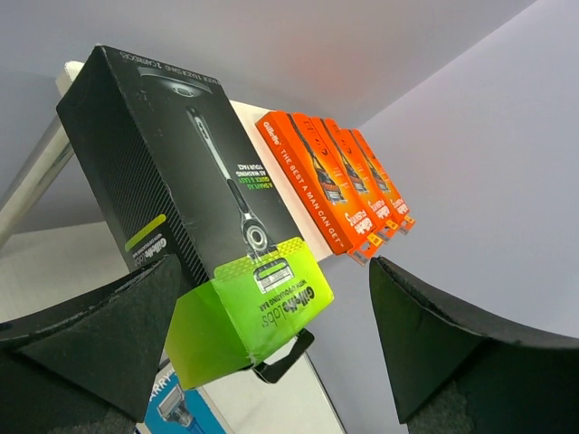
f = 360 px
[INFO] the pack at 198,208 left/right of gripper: left
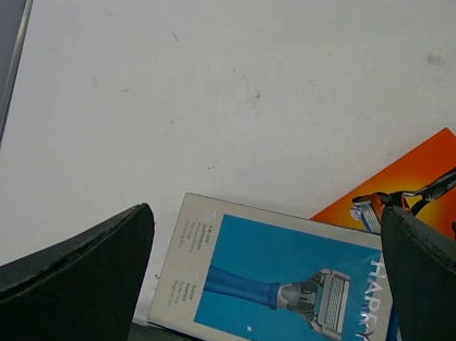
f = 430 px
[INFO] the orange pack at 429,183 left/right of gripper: right
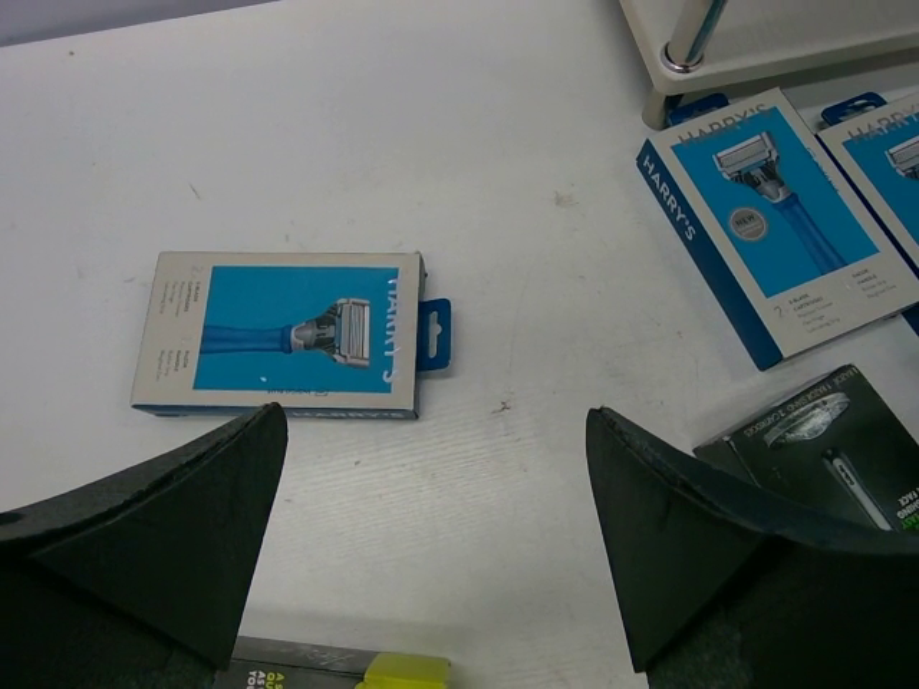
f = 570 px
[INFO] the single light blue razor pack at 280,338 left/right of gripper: left
